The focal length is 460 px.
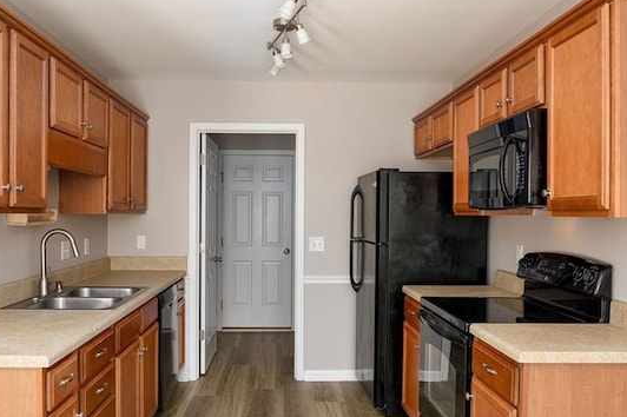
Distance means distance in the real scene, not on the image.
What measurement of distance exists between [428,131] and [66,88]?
7.73 ft

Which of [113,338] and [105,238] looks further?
[105,238]

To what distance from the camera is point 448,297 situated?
104 inches

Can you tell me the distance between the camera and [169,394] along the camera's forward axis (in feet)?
10.1

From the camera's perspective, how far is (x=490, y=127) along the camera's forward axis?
225 cm

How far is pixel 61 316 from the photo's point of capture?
6.63 feet

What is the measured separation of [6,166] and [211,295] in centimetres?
262

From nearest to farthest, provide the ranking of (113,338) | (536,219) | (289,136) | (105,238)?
(113,338) → (536,219) → (105,238) → (289,136)

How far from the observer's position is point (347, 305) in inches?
148

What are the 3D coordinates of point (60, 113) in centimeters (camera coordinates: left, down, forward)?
(123, -46, 220)

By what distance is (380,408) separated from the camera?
10.4 ft

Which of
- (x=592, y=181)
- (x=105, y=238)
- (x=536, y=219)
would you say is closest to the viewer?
(x=592, y=181)

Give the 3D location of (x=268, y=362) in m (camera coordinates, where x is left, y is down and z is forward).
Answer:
(0.42, 1.41, 4.19)

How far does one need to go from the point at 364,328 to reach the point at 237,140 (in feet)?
8.19

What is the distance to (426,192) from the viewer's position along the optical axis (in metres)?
3.04

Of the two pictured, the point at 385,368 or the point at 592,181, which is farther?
the point at 385,368

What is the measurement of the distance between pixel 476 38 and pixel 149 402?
2.93 meters

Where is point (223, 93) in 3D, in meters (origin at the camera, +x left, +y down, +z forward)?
(0.72, -0.92, 3.69)

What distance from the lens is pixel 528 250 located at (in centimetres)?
270

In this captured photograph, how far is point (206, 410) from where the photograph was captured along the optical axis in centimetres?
314

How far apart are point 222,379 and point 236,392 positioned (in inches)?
11.9

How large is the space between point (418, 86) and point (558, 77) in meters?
1.97

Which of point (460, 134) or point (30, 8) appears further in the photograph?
point (460, 134)
